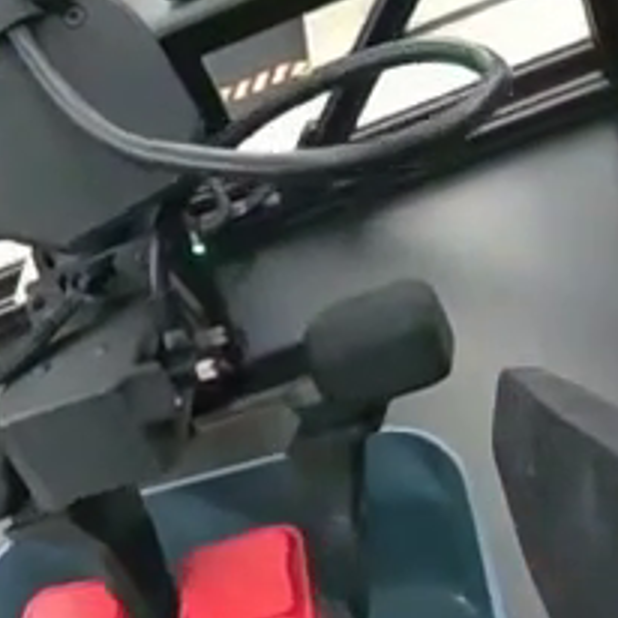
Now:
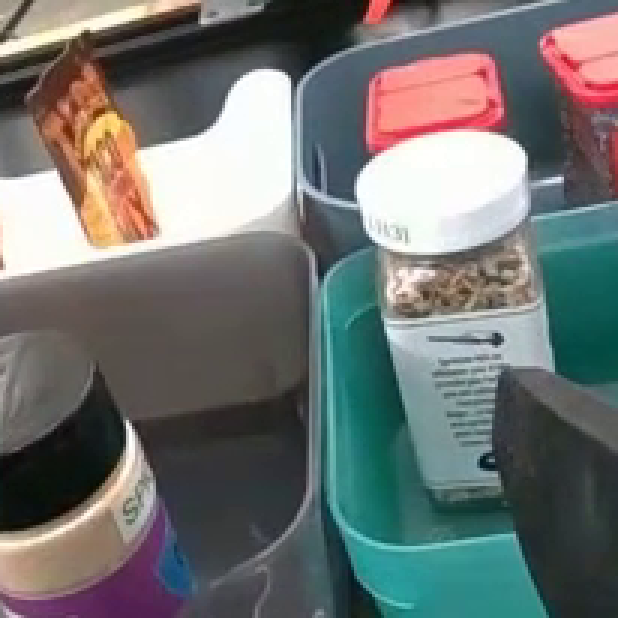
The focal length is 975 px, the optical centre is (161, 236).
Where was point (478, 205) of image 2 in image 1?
out of view
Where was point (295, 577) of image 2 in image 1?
out of view
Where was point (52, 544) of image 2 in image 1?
out of view
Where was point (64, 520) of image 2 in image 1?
out of view
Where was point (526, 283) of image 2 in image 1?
out of view
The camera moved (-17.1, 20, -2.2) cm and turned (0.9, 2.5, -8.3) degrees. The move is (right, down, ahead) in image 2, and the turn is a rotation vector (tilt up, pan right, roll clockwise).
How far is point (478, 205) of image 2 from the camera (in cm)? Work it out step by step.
Match in image 1: out of view, so can't triangulate
Depth ~ 24.2 cm
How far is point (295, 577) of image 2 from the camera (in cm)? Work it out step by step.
Match in image 1: out of view, so can't triangulate
Depth ~ 21.7 cm
